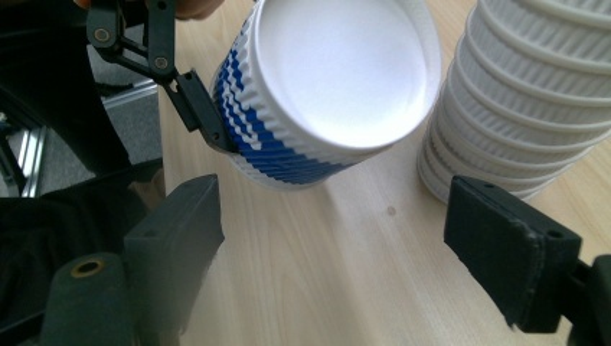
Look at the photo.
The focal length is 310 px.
How much distance separates the camera from the point at (218, 320)?
19 cm
camera to the point at (323, 327) distance pls
18 cm
depth from camera for the point at (241, 310)
19 cm
